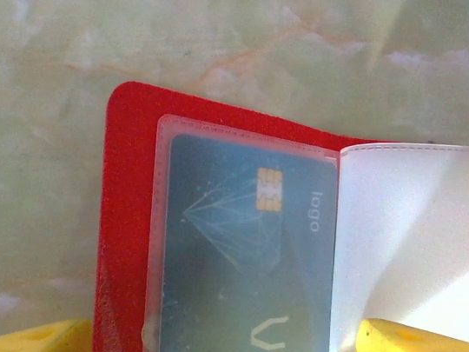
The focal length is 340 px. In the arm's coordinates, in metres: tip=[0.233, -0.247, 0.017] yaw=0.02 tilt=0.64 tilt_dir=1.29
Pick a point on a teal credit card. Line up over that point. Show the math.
Teal credit card: at (251, 217)
Going straight down, the gripper lands at: (223, 315)
Gap right in the picture: about 0.005 m
Gap up in the picture: about 0.027 m
Picture right, in the arm's axes = (cos(yaw), sin(yaw)) = (cos(0.02), sin(0.02)) = (1.000, 0.020)
Picture up, in the arm's axes = (-sin(yaw), cos(yaw)) = (-0.020, 1.000)
Move = gap right * picture right + gap up * picture up = 0.005 * (1.000, 0.020) + 0.027 * (-0.020, 1.000) = (0.004, 0.027) m
Goal = tip + move = (0.233, -0.247) + (0.004, 0.027) = (0.237, -0.220) m
Distance to move = sqrt(0.004^2 + 0.027^2) = 0.027 m
Lined up before the move (within 0.02 m)? 0.027 >= 0.02, so no
